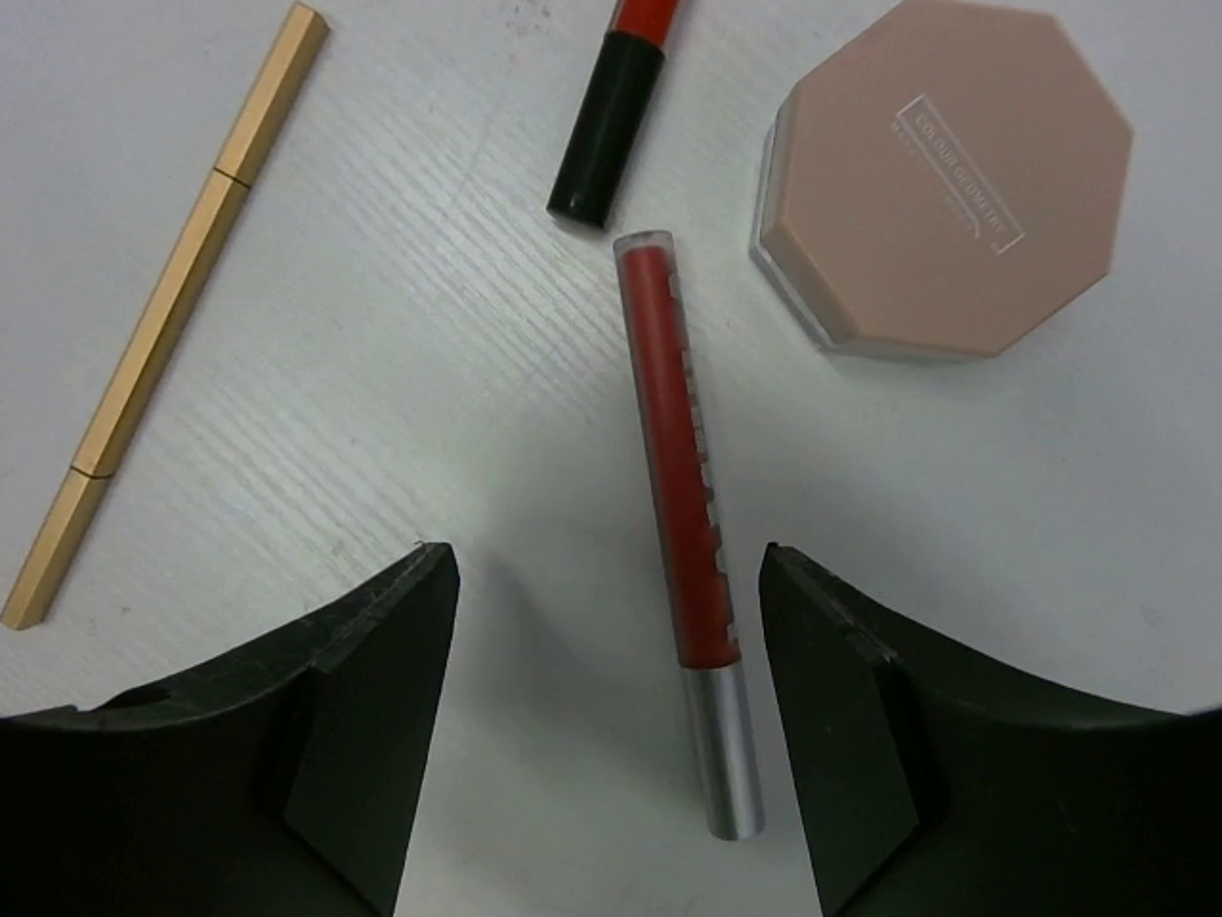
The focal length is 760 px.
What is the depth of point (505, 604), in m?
0.171
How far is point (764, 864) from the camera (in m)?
0.174
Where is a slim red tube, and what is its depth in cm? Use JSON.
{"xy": [684, 480], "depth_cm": 15.9}
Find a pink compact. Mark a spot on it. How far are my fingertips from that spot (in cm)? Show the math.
Where the fingertips would meet: pixel (604, 561), depth ~ 14.9 cm
Pink compact: pixel (946, 172), depth ~ 13.7 cm
Ahead = object depth - fingertip depth = 13.7 - 14.9 = -1.2 cm
Right of the fingertips ~ 6.2 cm
Down from the fingertips ~ -7.2 cm
Straight-line distance = sqrt(ahead**2 + right**2 + down**2) = sqrt((-1.2)**2 + 6.2**2 + (-7.2)**2) = 9.6 cm
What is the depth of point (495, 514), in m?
0.170
